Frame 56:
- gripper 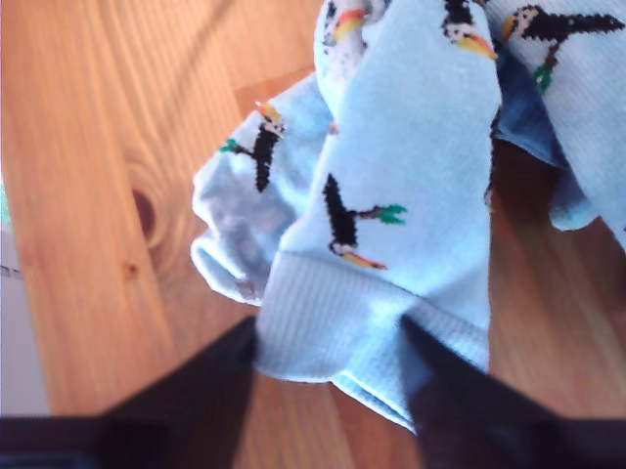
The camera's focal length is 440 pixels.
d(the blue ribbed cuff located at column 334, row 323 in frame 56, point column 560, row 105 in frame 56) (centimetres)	7.7
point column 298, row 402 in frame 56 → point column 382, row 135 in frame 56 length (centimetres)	8.8
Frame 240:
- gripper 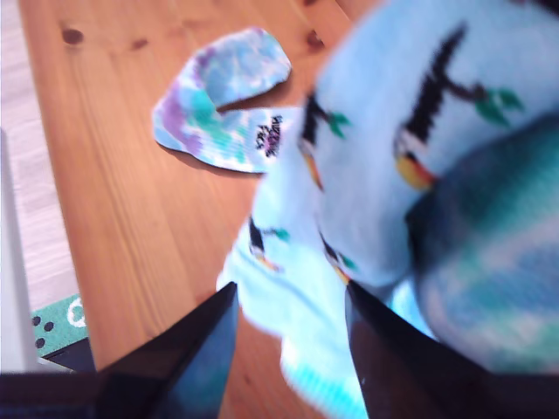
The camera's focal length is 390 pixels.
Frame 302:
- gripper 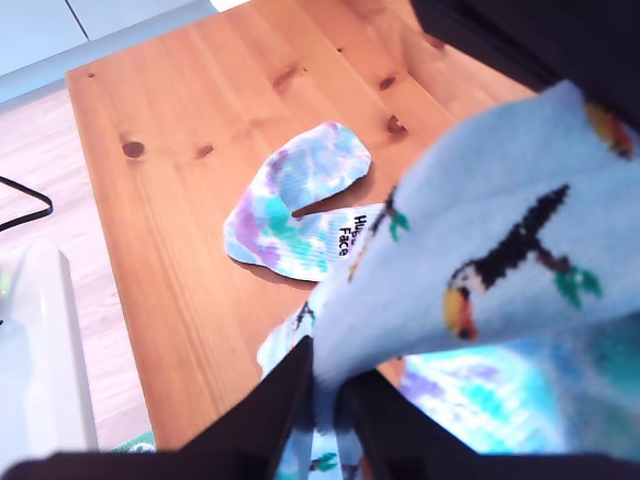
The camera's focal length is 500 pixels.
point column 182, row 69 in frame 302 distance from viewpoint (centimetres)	63.0
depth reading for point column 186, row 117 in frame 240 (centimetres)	37.3
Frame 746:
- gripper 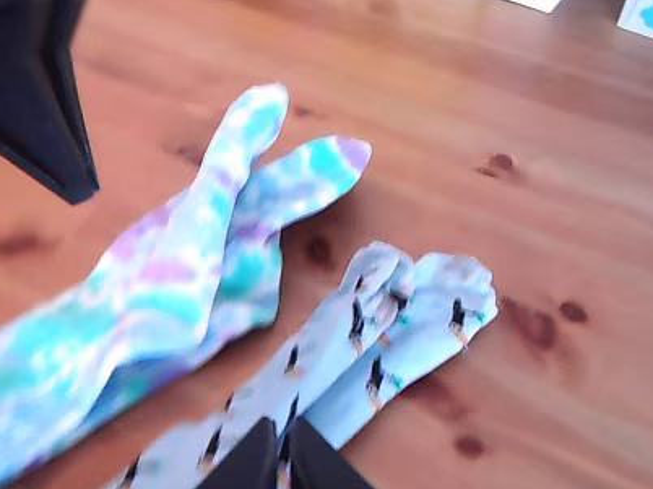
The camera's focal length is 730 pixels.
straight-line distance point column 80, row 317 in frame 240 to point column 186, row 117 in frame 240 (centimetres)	83.1
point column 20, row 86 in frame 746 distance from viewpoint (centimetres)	24.8
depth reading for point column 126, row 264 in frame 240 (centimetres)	34.2
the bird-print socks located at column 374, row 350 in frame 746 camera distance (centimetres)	37.7
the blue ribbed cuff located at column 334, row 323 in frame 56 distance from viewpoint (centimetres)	11.3
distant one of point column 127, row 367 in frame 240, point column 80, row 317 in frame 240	point column 80, row 317 in frame 240
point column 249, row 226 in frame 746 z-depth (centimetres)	42.3
